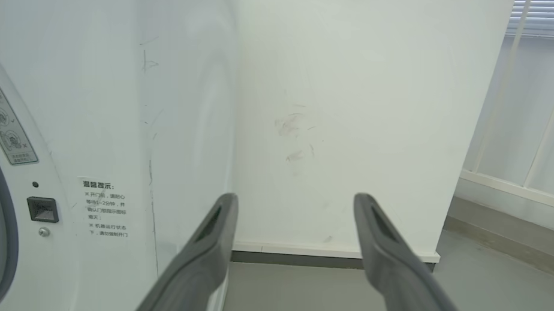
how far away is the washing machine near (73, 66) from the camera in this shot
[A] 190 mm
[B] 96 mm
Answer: A
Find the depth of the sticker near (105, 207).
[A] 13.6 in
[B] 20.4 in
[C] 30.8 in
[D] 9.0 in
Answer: D
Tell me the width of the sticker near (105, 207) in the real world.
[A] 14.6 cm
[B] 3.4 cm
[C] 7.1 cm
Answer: B
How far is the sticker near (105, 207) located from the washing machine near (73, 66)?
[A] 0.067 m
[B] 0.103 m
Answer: B
